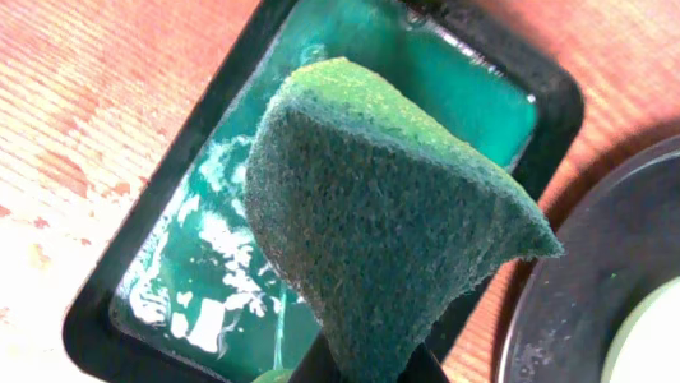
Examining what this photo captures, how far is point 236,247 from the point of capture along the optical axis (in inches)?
9.83

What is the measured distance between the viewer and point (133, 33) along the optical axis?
239 millimetres

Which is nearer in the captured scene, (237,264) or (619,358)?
(237,264)

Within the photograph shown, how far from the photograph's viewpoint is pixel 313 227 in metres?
0.070

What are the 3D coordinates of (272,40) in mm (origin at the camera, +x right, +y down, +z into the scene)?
(-39, -88, 244)

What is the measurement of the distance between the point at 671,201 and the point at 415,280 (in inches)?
12.07

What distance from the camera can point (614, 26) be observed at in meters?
0.273

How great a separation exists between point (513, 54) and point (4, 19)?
28.5cm

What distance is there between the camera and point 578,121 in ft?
0.764

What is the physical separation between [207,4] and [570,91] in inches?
8.61

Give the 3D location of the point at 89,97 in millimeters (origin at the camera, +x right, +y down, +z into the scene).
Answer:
(-139, -52, 238)

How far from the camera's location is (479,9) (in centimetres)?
23.2

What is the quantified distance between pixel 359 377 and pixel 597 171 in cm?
27.9

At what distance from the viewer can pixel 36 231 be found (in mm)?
240

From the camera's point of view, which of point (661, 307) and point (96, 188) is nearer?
point (96, 188)

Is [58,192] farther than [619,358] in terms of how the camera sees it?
No

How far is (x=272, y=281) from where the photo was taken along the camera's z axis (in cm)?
25.3

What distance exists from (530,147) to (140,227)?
24.0 cm

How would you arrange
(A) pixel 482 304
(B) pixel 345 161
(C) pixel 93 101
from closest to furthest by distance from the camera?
(B) pixel 345 161 < (C) pixel 93 101 < (A) pixel 482 304

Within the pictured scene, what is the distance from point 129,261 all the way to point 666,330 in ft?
1.189

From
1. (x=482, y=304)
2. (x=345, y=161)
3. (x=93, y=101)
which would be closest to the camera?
(x=345, y=161)

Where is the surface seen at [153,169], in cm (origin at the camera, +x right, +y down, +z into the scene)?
(-10.7, -1.3, 24.5)

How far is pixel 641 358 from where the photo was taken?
0.922ft
